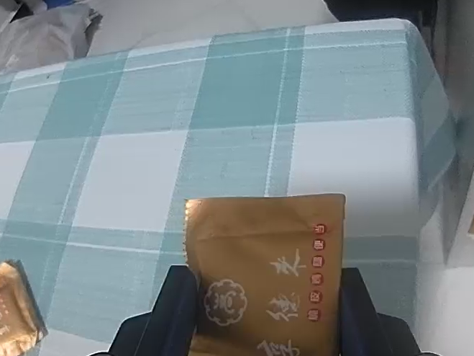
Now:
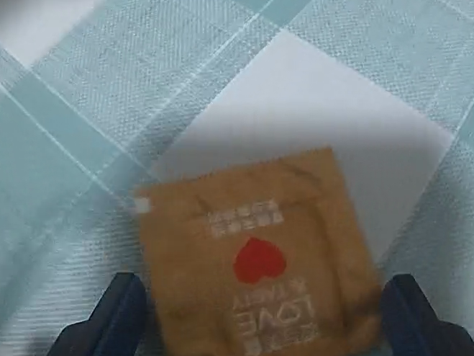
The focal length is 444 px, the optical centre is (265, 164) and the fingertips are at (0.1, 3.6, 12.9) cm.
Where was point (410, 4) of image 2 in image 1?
[100, 266]
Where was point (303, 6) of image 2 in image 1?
[48, 307]
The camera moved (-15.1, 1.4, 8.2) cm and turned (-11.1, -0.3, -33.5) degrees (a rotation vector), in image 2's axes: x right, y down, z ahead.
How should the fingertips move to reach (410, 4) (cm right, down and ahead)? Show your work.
In image 1: (100, 266)
Lens distortion: too large to triangulate
Depth by eye ≈ 15.4 cm
Right of the camera ≈ 5.5 cm
Down from the camera ≈ -6.0 cm
From the fingertips = (right, down, depth) - fingertips = (5.5, -6.0, 15.4) - (0.1, 3.6, 12.9) = (5.4, -9.6, 2.5) cm
Would closing now pinch that exact spot? no
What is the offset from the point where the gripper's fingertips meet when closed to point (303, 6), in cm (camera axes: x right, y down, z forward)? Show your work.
In image 1: (48, 307)
Lens distortion: too large to triangulate
Depth by eye ≈ 15.2 cm
Right of the camera ≈ 1.4 cm
Down from the camera ≈ -5.7 cm
From the fingertips = (right, down, depth) - fingertips = (1.4, -5.7, 15.2) - (0.1, 3.6, 12.9) = (1.3, -9.3, 2.3) cm
Would closing now pinch that exact spot? no
